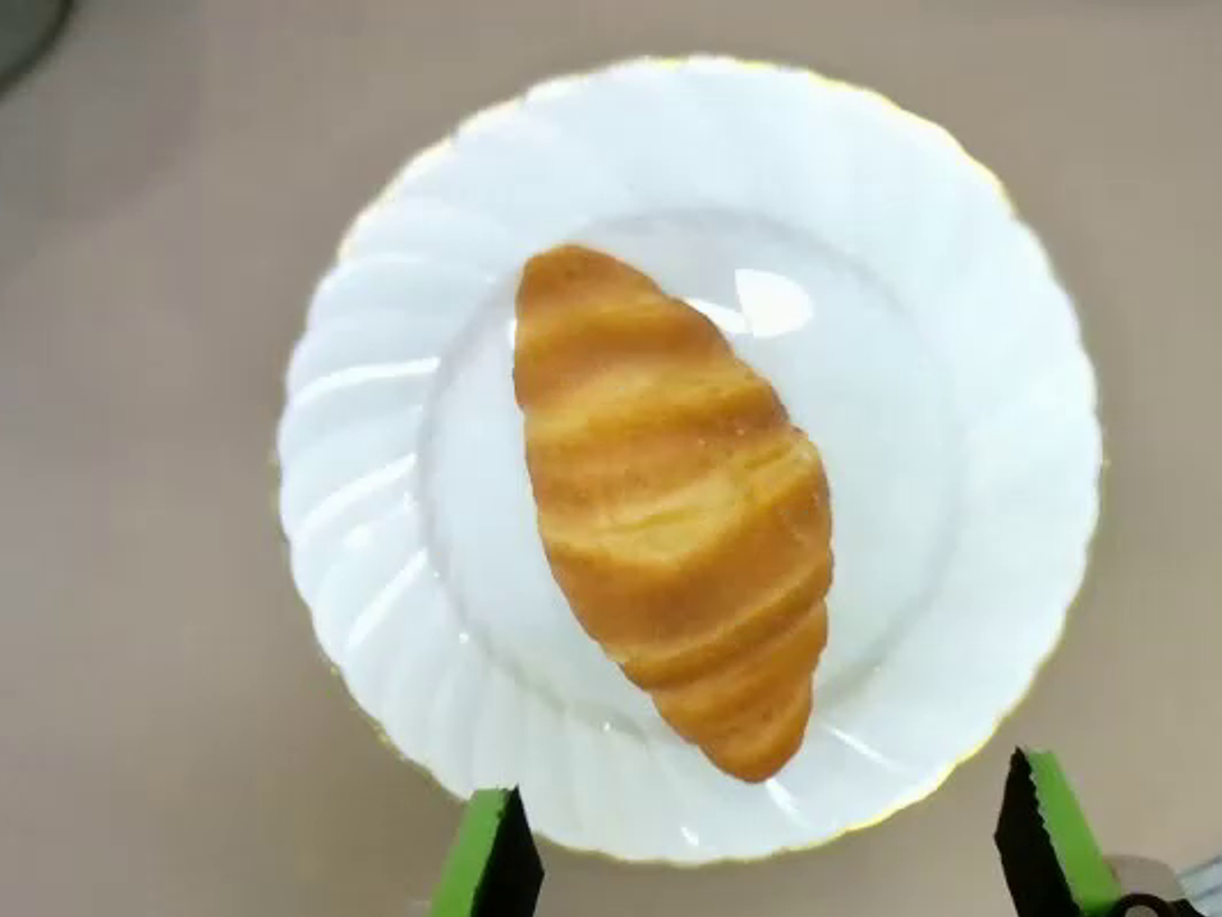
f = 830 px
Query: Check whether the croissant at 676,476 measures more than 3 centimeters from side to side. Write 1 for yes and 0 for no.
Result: 1
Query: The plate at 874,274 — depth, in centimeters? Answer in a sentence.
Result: From where the picture was taken, the plate at 874,274 is about 20.1 centimeters away.
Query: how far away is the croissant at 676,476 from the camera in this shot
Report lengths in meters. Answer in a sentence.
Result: The camera is separated from the croissant at 676,476 by 0.179 meters.
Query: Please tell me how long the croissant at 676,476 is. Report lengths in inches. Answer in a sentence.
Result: A ruler laid along the croissant at 676,476 would read about 5.1 inches.
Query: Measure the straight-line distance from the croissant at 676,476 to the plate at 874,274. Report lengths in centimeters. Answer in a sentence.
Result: Going straight from the croissant at 676,476 to the plate at 874,274 covers 7.7 centimeters.
